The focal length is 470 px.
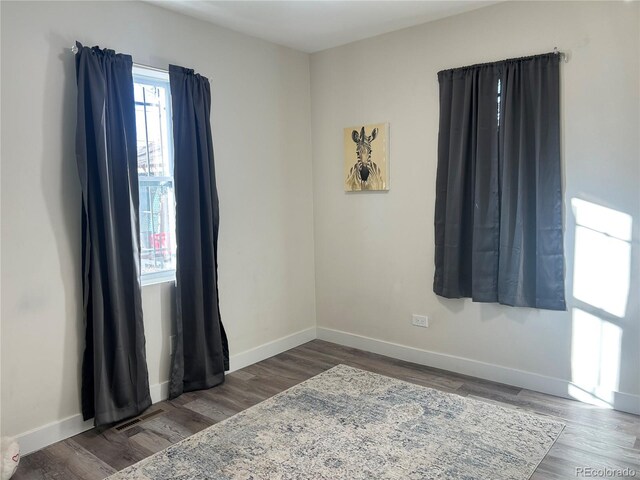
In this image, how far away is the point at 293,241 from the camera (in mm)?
4309

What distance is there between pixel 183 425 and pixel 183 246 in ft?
3.82

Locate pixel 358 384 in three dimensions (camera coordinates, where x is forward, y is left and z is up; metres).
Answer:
(3.41, -0.28, -1.05)

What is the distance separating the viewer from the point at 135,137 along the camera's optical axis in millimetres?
2955

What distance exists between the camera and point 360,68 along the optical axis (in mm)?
4023

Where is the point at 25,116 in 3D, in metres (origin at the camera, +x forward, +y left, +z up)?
(2.55, 1.59, 0.67)

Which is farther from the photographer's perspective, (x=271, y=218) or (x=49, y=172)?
(x=271, y=218)

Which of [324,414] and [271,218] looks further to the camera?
[271,218]

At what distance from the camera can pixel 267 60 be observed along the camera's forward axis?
3.95m

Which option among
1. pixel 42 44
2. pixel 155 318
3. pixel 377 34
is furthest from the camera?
pixel 377 34

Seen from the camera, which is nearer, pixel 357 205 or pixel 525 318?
pixel 525 318

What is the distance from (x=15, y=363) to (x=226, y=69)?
2439 mm

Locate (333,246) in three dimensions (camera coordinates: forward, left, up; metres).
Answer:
(4.37, -0.13, -0.06)

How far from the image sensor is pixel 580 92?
2955 mm

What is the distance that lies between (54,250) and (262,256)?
5.51 ft

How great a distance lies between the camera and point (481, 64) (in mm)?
3309

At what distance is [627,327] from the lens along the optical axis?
2.90 m

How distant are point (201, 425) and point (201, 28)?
8.99 feet

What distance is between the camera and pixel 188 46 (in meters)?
3.35

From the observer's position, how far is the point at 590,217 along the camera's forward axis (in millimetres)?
2965

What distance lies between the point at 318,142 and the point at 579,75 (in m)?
2.17

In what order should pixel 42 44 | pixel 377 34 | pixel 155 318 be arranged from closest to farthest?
pixel 42 44, pixel 155 318, pixel 377 34

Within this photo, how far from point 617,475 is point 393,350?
6.33 ft
